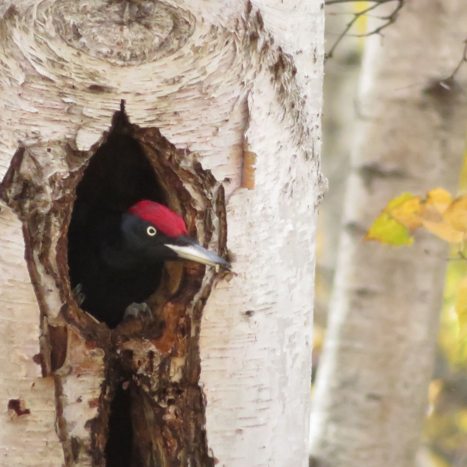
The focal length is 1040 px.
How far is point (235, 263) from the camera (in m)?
0.625
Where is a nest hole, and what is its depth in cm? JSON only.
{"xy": [103, 225], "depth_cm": 92.4}
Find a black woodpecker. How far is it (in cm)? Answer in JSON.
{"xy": [125, 254], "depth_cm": 89.2}
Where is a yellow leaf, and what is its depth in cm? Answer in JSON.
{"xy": [388, 231], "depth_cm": 86.2}
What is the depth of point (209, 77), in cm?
60.0
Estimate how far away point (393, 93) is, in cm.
93.9
